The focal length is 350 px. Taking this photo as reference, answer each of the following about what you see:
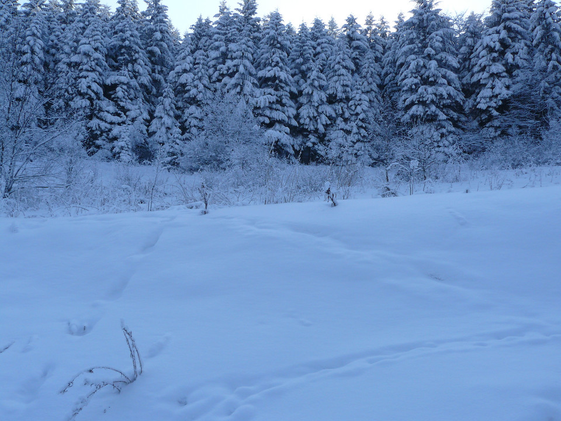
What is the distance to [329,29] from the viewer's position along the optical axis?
29406mm

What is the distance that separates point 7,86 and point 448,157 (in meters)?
14.4

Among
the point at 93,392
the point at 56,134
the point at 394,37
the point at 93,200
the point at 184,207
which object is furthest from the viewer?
the point at 394,37

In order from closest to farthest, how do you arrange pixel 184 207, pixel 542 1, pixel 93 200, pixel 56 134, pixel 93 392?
pixel 93 392 → pixel 184 207 → pixel 93 200 → pixel 56 134 → pixel 542 1

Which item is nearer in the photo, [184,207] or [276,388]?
[276,388]

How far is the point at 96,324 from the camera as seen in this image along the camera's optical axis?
1820 millimetres

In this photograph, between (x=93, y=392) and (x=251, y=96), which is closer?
(x=93, y=392)

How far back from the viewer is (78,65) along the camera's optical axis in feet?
72.7

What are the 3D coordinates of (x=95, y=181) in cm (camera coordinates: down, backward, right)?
(-83, -1005, -532)

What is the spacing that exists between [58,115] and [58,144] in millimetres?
1268

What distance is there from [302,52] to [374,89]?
551 centimetres

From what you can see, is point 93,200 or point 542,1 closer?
point 93,200

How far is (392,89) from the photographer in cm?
2316

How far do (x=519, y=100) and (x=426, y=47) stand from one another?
565 cm

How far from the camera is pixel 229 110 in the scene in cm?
1705

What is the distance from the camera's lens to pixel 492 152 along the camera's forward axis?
14445 mm

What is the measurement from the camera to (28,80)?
23.9ft

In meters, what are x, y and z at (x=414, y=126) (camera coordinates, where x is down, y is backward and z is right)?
(-4.54, -18.95, 7.27)

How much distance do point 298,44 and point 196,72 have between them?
23.5 ft

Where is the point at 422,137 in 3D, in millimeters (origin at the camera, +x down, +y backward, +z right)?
(-3222, -15492, 6276)

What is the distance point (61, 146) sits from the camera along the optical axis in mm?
10094

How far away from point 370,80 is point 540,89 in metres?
9.05

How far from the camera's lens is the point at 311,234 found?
2742 millimetres
